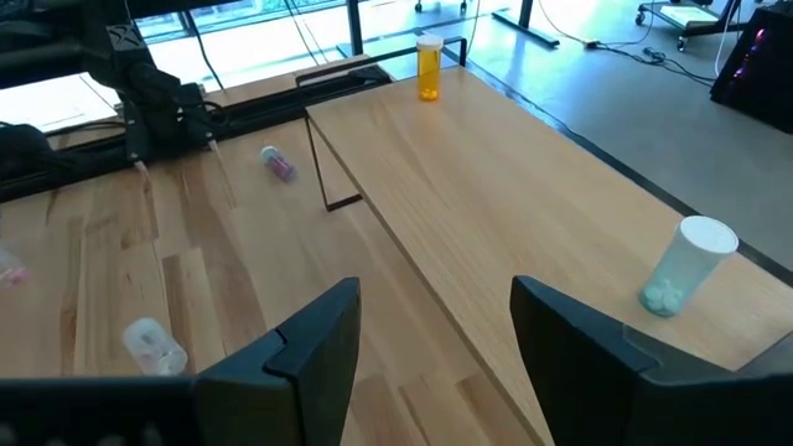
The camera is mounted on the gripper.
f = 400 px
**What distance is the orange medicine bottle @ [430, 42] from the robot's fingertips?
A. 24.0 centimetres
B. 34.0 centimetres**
B.

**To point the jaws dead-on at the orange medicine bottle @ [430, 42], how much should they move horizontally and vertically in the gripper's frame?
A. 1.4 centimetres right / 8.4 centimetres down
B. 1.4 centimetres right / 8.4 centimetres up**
B.

